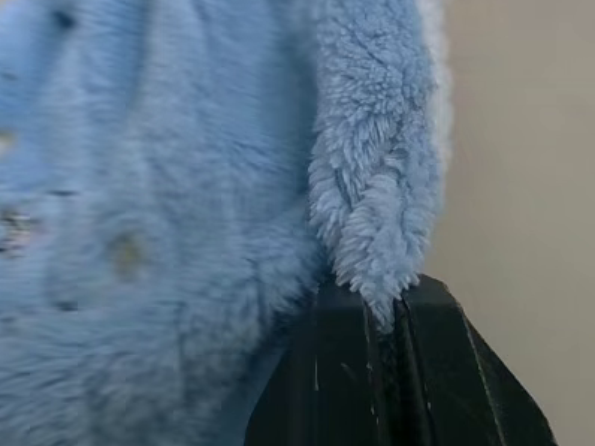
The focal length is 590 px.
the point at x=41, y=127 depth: 11.9 cm.
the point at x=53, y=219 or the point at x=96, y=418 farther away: The point at x=53, y=219.
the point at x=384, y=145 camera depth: 9.0 cm.
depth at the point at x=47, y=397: 8.2 cm.
